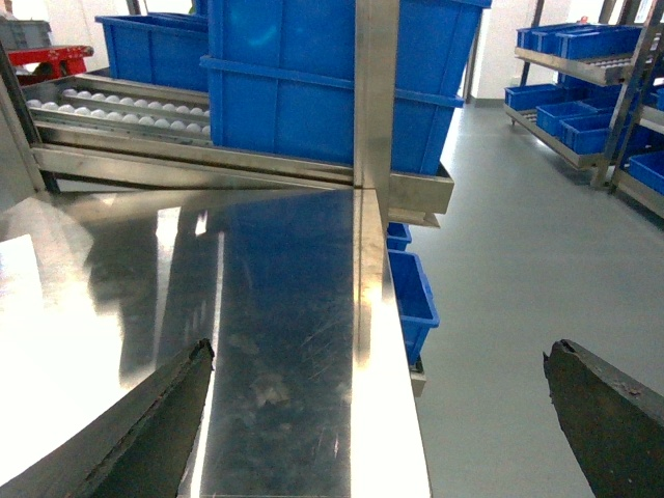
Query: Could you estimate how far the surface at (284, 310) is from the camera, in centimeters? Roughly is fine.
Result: 45 centimeters
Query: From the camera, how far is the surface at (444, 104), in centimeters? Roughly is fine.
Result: 75 centimeters
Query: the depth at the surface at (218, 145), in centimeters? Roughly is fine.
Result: 82 centimeters
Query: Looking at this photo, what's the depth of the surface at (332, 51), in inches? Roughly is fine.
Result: 28 inches
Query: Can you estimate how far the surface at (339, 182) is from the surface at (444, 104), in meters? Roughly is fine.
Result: 0.24 meters
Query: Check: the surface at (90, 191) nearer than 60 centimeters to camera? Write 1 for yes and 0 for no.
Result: 0
